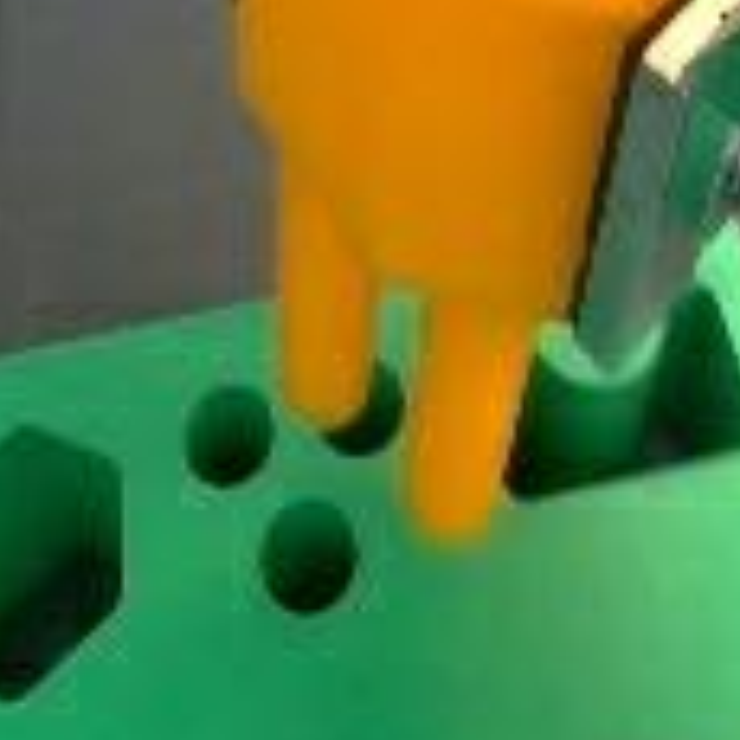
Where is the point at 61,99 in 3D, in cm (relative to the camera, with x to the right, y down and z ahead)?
(-11.4, -7.5, 36.8)

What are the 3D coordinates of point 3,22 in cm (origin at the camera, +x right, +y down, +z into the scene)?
(-14.4, -10.2, 38.9)

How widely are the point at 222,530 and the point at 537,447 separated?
0.088 meters

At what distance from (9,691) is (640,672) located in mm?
162

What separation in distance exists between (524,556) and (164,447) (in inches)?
3.41

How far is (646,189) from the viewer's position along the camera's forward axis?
0.379ft

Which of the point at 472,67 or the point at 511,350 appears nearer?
the point at 472,67

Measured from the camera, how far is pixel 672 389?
0.909 ft

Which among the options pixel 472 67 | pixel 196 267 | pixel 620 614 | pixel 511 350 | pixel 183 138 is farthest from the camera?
pixel 183 138

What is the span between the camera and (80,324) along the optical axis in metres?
0.322

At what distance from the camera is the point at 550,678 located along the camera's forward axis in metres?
0.212

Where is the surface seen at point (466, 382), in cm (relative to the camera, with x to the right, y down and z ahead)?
(1.6, 0.1, 16.8)

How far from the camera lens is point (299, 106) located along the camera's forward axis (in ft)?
0.449

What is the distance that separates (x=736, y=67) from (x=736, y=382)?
0.514 feet

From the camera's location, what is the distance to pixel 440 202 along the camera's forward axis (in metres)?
0.128

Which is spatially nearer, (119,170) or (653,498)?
(653,498)

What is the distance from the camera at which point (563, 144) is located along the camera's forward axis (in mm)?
120

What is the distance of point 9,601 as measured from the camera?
275mm

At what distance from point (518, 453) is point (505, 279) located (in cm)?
14.9

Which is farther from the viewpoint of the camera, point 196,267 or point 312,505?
point 196,267

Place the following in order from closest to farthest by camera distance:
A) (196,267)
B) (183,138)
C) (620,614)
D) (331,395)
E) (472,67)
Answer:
(472,67)
(331,395)
(620,614)
(196,267)
(183,138)

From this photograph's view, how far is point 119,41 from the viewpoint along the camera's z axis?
0.381m
